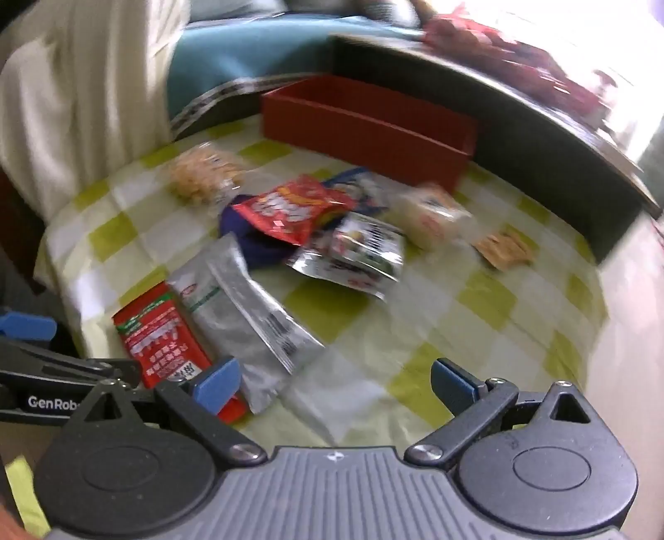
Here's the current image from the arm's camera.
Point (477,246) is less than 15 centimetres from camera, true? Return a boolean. false
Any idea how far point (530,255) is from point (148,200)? Around 44.0 centimetres, point to point.
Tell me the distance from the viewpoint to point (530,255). Estimated at 30.3 centimetres.
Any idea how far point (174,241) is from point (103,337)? Roughly 11.4 centimetres.
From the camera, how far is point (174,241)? Roughly 26.9 centimetres from the viewpoint.
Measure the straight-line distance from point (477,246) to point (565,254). It's about 15.9 centimetres.
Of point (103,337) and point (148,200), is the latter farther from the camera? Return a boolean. true
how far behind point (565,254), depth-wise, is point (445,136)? 10.8 centimetres farther.
